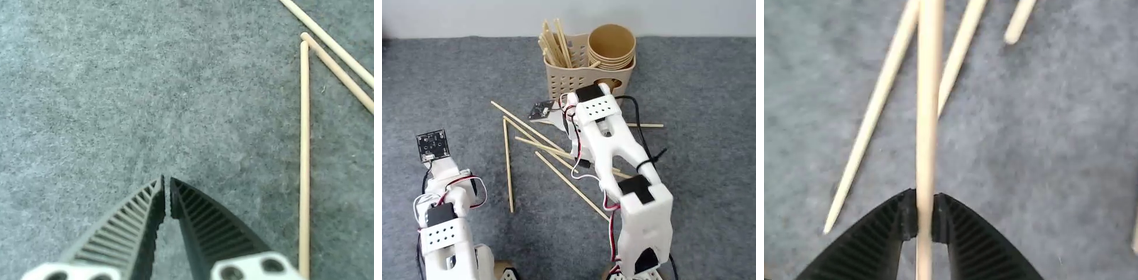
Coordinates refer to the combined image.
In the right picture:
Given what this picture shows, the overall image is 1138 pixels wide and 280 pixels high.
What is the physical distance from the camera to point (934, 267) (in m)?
0.209

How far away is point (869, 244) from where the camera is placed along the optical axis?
98mm

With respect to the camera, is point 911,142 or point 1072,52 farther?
point 911,142

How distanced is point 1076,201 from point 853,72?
13.0cm

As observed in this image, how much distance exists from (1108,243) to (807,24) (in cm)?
19.0

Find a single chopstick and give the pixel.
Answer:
(927, 85)

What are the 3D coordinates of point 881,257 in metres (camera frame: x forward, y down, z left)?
(0.094, 0.035, 0.021)

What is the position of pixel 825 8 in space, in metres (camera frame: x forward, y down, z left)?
(0.133, -0.054, 0.051)

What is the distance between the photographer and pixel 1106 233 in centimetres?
17.8

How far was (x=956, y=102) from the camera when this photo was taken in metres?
0.147

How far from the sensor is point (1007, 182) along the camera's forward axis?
0.550 feet

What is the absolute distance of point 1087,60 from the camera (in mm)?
131

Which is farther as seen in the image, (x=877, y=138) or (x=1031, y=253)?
(x=1031, y=253)

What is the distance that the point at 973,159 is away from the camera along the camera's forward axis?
0.163 m

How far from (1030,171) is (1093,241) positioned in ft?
0.204

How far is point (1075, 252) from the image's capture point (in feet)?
0.618

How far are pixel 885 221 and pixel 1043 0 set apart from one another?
0.099 m

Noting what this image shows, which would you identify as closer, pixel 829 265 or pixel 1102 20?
pixel 829 265
